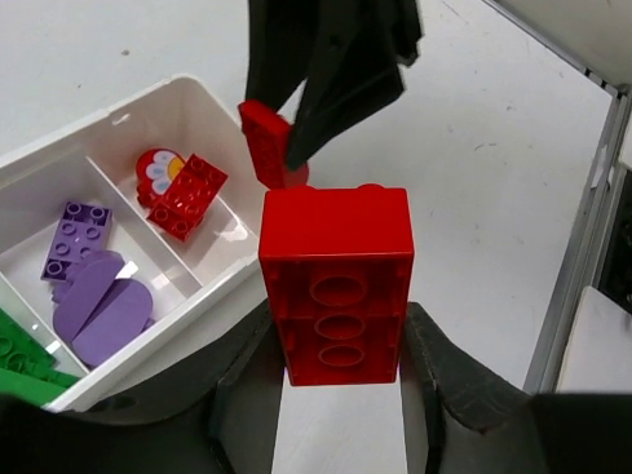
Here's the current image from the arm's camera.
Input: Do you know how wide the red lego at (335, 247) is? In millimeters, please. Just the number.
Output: 31
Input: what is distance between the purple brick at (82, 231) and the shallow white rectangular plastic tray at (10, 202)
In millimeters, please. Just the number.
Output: 51
